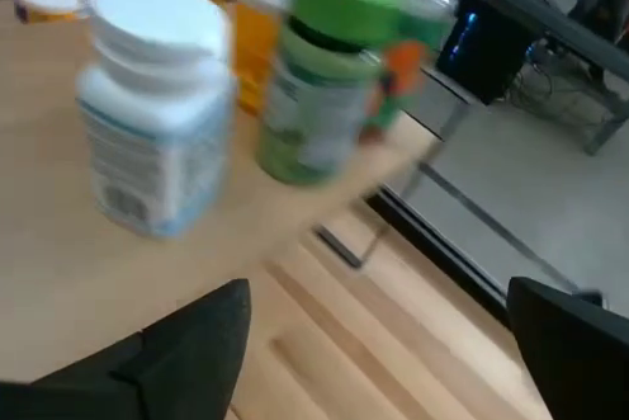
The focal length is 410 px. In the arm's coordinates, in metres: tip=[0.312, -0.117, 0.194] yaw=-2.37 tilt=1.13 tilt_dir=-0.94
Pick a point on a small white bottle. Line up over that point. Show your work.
Small white bottle: pixel (161, 116)
Where the gripper would land: (328, 384)
Error right in the image ≈ -0.074 m
Error up in the image ≈ 0.055 m
Image right, in the arm's axes = (cos(yaw), sin(yaw)) = (cos(-2.37), sin(-2.37)) = (-0.717, -0.697)
Image up, in the arm's axes = (-sin(yaw), cos(yaw)) = (0.697, -0.717)
Move = error right · image right + error up · image up = -0.074 · (-0.717, -0.697) + 0.055 · (0.697, -0.717) = (0.091, 0.012) m
New position = tip + move = (0.312, -0.117) + (0.091, 0.012) = (0.403, -0.105) m
Distance to move = √(0.091² + 0.012²) = 0.092 m
Lined up to begin with (within 0.02 m)? 0.092 ≥ 0.02, so no
